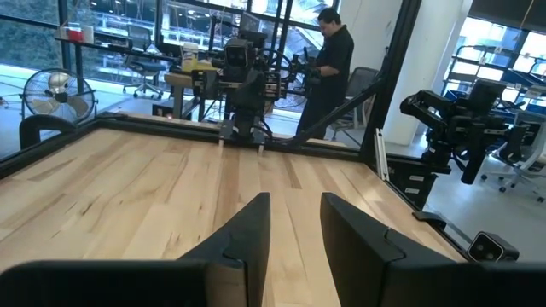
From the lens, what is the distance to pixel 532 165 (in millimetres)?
3754

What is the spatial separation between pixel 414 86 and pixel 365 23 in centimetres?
130.4

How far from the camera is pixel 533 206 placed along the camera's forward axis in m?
3.373

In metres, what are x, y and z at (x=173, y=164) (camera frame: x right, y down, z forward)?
(-0.215, 0.017, 0.587)

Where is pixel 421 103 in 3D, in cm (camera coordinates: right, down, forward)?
(50.7, -18.2, 94.7)

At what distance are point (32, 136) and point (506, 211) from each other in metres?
4.077

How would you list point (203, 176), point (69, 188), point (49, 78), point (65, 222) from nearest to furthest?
1. point (65, 222)
2. point (69, 188)
3. point (203, 176)
4. point (49, 78)

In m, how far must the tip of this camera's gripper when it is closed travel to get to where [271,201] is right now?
0.405

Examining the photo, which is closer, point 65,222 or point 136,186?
point 65,222

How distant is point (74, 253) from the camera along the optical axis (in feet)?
1.031

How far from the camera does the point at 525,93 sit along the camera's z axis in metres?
3.775

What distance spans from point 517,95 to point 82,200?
200.57 inches

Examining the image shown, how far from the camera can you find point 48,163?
0.494 m

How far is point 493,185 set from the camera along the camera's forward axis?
3.892m

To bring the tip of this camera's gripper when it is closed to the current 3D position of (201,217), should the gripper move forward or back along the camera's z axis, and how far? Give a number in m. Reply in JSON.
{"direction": "forward", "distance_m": 0.313}

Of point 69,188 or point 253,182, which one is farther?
point 253,182

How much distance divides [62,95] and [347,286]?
3.712 m

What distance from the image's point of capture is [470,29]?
416.5 cm

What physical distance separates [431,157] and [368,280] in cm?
93.4

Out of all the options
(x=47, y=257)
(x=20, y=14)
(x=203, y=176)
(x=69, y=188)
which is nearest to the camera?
(x=47, y=257)

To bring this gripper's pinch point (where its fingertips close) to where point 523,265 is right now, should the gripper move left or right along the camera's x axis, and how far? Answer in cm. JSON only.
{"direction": "right", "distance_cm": 2.1}

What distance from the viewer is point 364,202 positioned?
574mm

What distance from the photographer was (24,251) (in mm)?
306

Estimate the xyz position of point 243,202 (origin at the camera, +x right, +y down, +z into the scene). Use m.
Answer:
(-0.055, 0.081, 0.488)

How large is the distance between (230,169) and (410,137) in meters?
4.939

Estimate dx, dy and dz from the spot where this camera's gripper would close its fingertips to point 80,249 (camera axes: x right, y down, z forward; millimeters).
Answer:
(-239, 91, 213)

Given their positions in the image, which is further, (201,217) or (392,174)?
(392,174)
